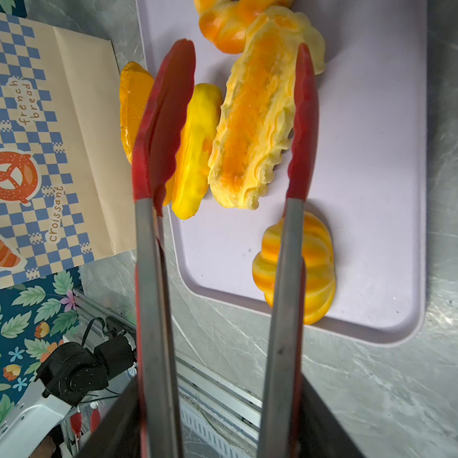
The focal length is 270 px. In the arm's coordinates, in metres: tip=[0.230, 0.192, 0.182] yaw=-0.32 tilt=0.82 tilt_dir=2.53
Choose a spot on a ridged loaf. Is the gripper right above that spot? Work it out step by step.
Ridged loaf: pixel (255, 116)
Going straight down, the gripper lands at: (368, 260)
Gap right in the image ≈ -0.074 m
Gap up in the image ≈ 0.100 m
Image right, in the arm's axes = (cos(yaw), sin(yaw)) = (cos(-0.32), sin(-0.32)) = (0.949, -0.315)
Image up, in the arm's axes = (-sin(yaw), cos(yaw)) = (0.315, 0.949)
Move = gap right × image right + gap up × image up = -0.074 × (0.949, -0.315) + 0.100 × (0.315, 0.949) = (-0.039, 0.118) m
Goal = tip + move = (0.230, 0.192) + (-0.039, 0.118) = (0.191, 0.310) m
Distance to move = √((-0.039)² + 0.118²) = 0.124 m
Lined up (within 0.02 m)? 0.124 ≥ 0.02, so no
